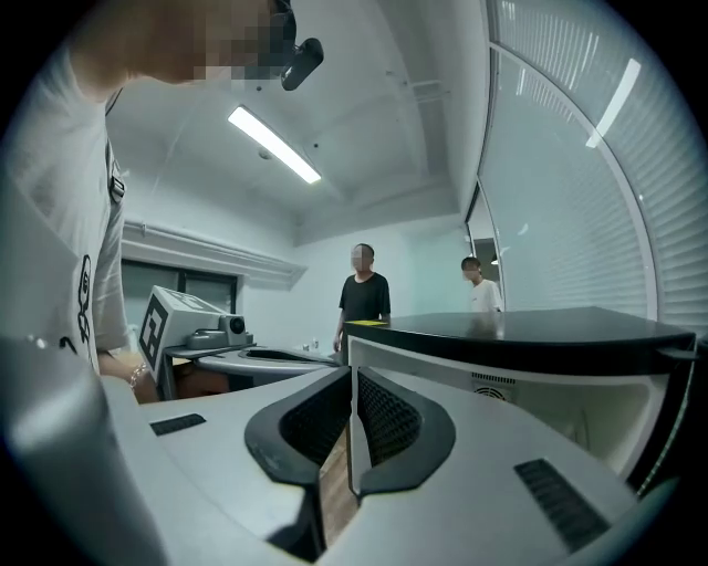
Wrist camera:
Which is at a greater distance from the camera, the spot at <433, 245> or the spot at <382, 343>? the spot at <433, 245>
Quick one: depth of the spot at <230, 263>? about 2.12 m
What's the 3D distance the spot at <448, 362> to the spot at <382, 343>? about 0.10 m
How far from the camera would you say the spot at <318, 316> is? about 2.80 m
Relative to the camera, is the spot at <228, 302> nearer than the spot at <221, 263>? Reply YES or NO. NO
If you stretched a string from the spot at <433, 245> straight to the spot at <318, 316>, how long would it be? about 2.13 m
